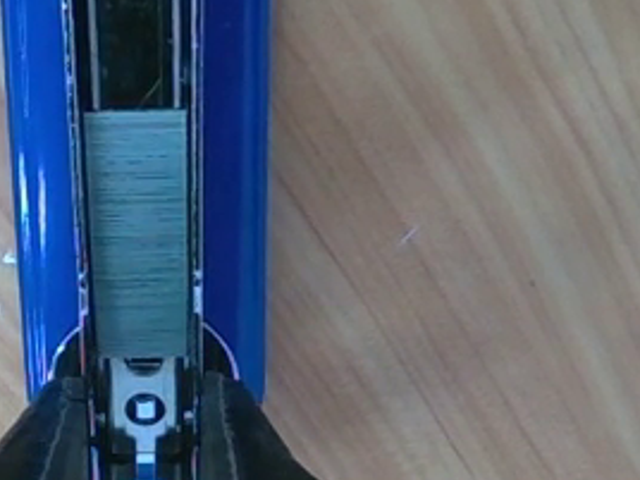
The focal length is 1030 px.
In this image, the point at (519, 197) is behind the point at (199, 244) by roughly 30 mm.
